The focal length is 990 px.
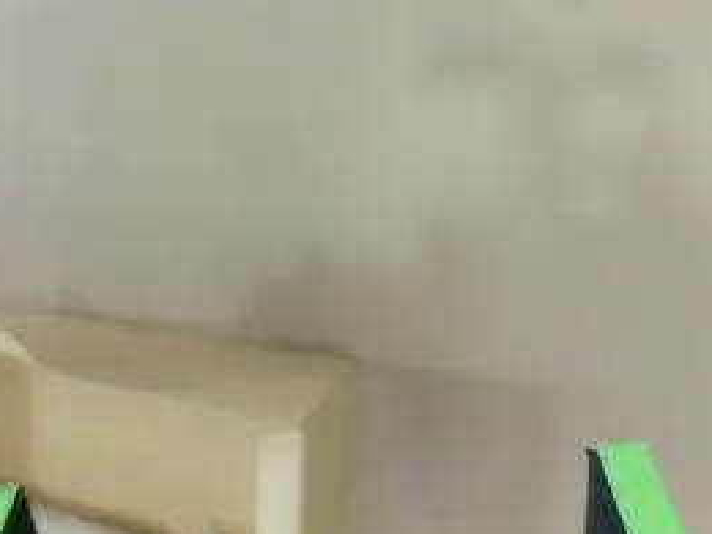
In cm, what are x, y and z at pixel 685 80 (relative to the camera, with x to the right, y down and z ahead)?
(12.6, -6.9, 36.0)

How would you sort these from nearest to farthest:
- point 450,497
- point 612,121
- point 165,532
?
point 612,121 → point 450,497 → point 165,532

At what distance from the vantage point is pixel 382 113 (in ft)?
1.266

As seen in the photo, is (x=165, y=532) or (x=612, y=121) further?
(x=165, y=532)

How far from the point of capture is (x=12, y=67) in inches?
16.37

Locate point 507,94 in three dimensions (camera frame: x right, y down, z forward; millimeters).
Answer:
(59, -65, 374)

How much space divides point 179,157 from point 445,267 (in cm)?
11.8

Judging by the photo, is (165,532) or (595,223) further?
(165,532)

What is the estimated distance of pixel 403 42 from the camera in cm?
37.9

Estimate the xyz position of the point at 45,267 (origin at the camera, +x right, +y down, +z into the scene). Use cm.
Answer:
(-13.8, 0.1, 42.7)

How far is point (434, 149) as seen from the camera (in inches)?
15.10

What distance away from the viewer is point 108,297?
0.423 m

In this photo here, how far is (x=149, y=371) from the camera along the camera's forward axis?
14.26 inches

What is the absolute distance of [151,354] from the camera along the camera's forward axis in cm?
38.4

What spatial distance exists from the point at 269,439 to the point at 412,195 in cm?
11.9

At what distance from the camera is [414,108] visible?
0.383 metres

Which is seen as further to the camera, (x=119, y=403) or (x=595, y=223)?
(x=119, y=403)

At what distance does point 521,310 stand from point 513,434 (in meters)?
0.051

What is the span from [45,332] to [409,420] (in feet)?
0.498

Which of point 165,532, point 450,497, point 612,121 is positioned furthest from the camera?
point 165,532

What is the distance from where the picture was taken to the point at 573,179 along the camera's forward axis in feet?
1.228

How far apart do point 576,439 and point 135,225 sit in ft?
0.665

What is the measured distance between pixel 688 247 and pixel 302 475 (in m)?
0.170
